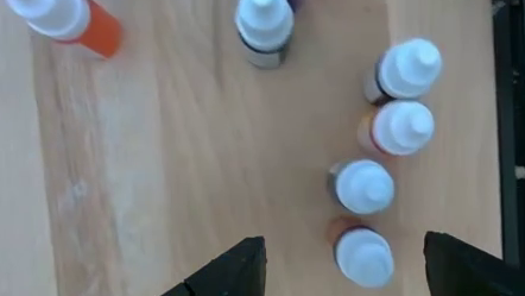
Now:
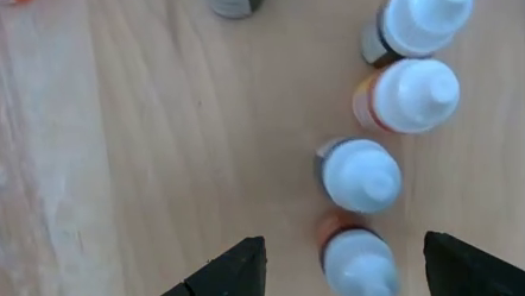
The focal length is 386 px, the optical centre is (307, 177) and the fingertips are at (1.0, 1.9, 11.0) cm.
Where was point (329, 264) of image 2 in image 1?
[340, 258]
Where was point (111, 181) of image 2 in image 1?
[167, 193]
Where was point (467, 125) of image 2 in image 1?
[447, 149]
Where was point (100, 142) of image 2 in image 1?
[160, 163]
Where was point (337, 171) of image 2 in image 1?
[346, 184]
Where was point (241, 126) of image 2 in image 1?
[269, 149]
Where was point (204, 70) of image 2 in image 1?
[242, 107]
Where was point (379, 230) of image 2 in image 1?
[378, 228]
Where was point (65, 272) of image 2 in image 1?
[128, 266]
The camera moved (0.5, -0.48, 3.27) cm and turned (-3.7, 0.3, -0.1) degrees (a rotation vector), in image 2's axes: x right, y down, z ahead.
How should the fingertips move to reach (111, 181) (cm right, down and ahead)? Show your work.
Same point in image 1: (167, 193)
Lens distortion: small
Without the rotation = (167, 193) rotated by (3.7, -0.3, 0.1) degrees = (165, 168)
Parallax in x = 165 - 111 = 54 px
Pixels from centre = 165 - 307 = -142 px
Depth = (focal length * move right - pixels from centre * move ahead) / parallax = (386 * 0.5 - (-142) * 3.27) / 54 = (193 - (-464.34)) / 54 = 657.34 / 54 = 12.2 cm
Right of the camera = (x - centre x) * depth / focal length = (111 - 307) * 12.2 / 386 = -6.2 cm
Down from the camera = (y - centre y) * depth / focal length = (181 - 177) * 12.2 / 386 = 0.1 cm
Offset = (right, down, depth) - fingertips = (-6.2, 0.1, 12.2) - (1.0, 1.9, 11.0) = (-7.2, -1.8, 1.2) cm
Between the fingers? no
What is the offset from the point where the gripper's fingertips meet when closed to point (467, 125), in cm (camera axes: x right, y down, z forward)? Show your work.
Same point in image 1: (447, 149)
Lens distortion: small
Without the rotation = (447, 149) rotated by (3.7, -0.3, 0.1) degrees = (446, 124)
Parallax in x = 446 - 467 = -21 px
Pixels from centre = 446 - 307 = 139 px
Depth = (focal length * move right - pixels from centre * move ahead) / parallax = (386 * 0.5 - 139 * 3.27) / (-21) = (193 - 454.53) / (-21) = -261.53 / (-21) = 12.5 cm
Right of the camera = (x - centre x) * depth / focal length = (467 - 307) * 12.5 / 386 = 5.2 cm
Down from the camera = (y - centre y) * depth / focal length = (125 - 177) * 12.5 / 386 = -1.7 cm
Offset = (right, down, depth) - fingertips = (5.2, -1.7, 12.5) - (1.0, 1.9, 11.0) = (4.2, -3.6, 1.5) cm
Between the fingers? no
